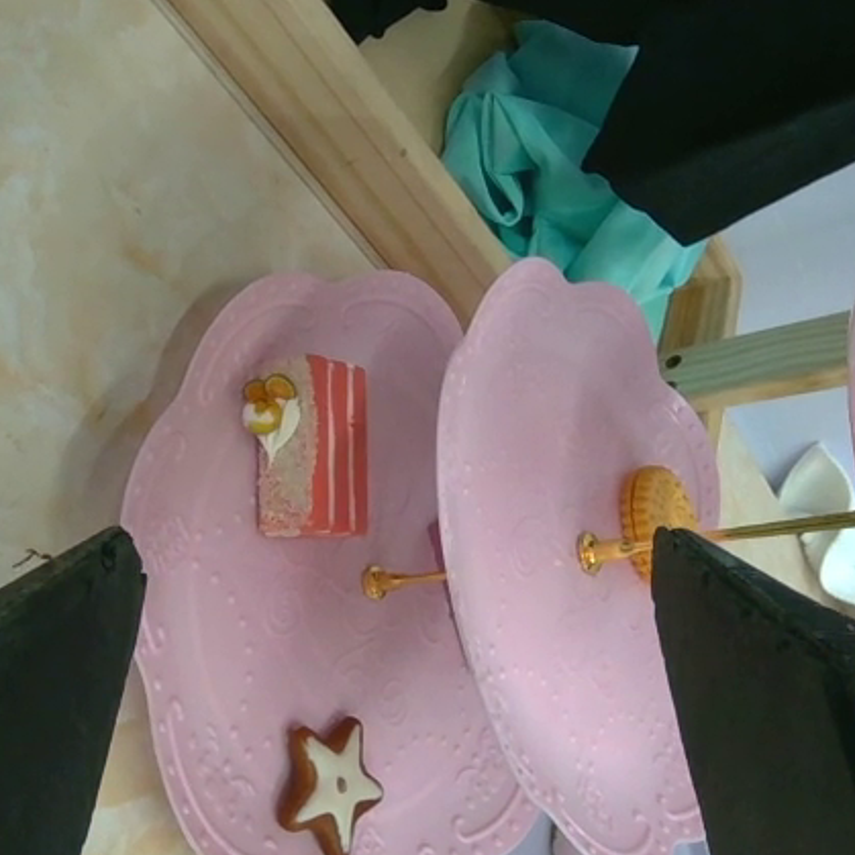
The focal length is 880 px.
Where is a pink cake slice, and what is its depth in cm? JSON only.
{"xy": [307, 447], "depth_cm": 31.4}
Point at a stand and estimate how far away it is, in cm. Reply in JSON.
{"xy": [211, 639], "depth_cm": 30.2}
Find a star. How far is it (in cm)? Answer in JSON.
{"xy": [337, 780], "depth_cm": 32.1}
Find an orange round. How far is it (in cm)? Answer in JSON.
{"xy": [654, 500], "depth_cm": 32.8}
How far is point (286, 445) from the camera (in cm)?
31.7
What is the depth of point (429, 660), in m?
0.385
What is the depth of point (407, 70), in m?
0.443
